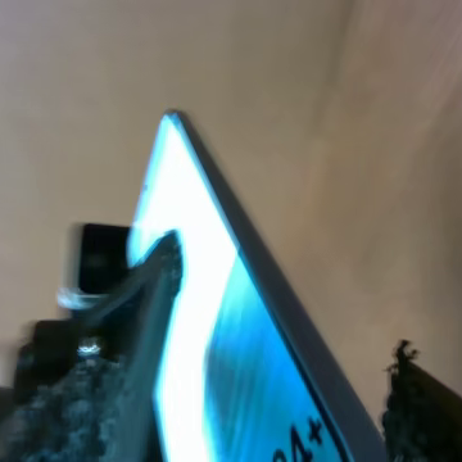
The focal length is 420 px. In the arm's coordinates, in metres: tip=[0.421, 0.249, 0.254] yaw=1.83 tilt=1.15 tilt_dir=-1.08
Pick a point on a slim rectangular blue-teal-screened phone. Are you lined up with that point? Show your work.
Slim rectangular blue-teal-screened phone: pixel (223, 347)
Going straight down, the gripper lands: right of the image
Offset right in the image ≈ -0.017 m
Offset up in the image ≈ -0.006 m
Image right, in the arm's axes = (cos(yaw), sin(yaw)) = (cos(1.83), sin(1.83)) = (-0.256, 0.967)
Image up, in the arm's axes = (-sin(yaw), cos(yaw)) = (-0.967, -0.256)
Move = offset right · image right + offset up · image up = -0.017 · (-0.256, 0.967) + (-0.006) · (-0.967, -0.256) = (0.010, -0.015) m
New position = tip + move = (0.421, 0.249) + (0.010, -0.015) = (0.431, 0.234) m
Length of the move = √(0.010² + (-0.015)²) = 0.018 m
Lined up (within 0.02 m)? 0.018 < 0.02, so yes
